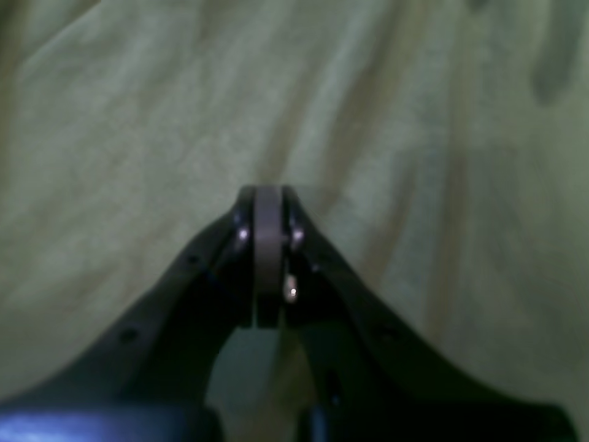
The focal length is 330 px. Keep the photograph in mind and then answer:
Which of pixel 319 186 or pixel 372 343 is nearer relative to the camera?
pixel 372 343

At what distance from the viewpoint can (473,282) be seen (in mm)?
145

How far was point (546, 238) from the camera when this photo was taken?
0.151m

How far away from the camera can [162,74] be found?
0.140 m

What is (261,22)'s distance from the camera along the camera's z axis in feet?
0.483

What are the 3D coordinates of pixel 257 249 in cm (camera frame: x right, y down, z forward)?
(-1.1, 0.8, 9.6)

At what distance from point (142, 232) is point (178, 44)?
83 millimetres

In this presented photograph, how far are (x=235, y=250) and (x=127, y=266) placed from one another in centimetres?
6.4

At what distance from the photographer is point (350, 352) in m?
0.069

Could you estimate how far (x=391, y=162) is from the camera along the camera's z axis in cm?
14.7

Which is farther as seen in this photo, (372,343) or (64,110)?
(64,110)

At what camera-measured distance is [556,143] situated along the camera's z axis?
15.6 cm

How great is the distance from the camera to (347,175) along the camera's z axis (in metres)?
0.145

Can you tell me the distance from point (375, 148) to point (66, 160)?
0.429ft

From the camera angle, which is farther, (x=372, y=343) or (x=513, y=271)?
(x=513, y=271)

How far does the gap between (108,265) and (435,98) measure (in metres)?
0.156

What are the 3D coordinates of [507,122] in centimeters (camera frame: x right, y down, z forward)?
(9.3, -4.3, 15.5)

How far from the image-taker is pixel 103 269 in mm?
127

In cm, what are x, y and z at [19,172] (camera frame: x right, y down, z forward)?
(-11.5, -2.0, 12.9)

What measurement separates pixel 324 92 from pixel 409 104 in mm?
38

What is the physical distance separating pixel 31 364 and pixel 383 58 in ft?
0.629
